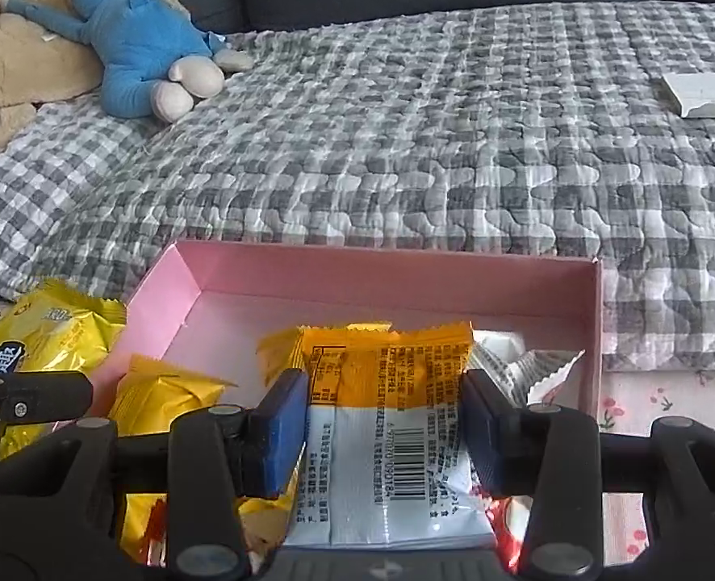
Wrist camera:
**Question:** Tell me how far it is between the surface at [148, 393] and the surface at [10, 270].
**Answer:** 29.3cm.

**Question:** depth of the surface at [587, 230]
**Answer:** 31.0cm.

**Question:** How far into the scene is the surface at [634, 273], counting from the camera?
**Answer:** 29.6cm.

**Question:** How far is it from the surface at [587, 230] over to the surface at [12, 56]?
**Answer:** 75.3cm.

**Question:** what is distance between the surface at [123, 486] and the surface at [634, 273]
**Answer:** 28.1cm.

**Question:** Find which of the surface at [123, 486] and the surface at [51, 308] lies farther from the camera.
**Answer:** The surface at [51, 308].

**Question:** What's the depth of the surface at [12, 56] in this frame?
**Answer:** 67.4cm.

